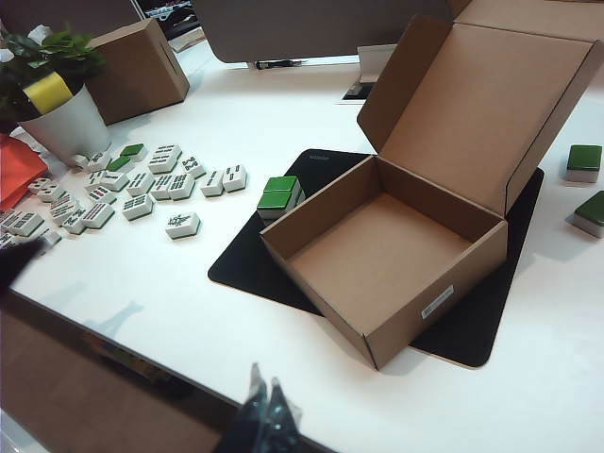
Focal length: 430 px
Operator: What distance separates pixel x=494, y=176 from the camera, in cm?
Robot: 44 centimeters
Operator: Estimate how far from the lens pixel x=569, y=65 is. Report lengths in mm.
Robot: 417 millimeters
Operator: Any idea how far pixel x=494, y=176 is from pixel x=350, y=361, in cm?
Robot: 24 centimeters
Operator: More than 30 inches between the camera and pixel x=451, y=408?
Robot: no
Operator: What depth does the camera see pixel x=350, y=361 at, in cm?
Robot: 43 centimeters
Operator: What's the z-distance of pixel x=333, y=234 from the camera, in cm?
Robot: 56 centimeters
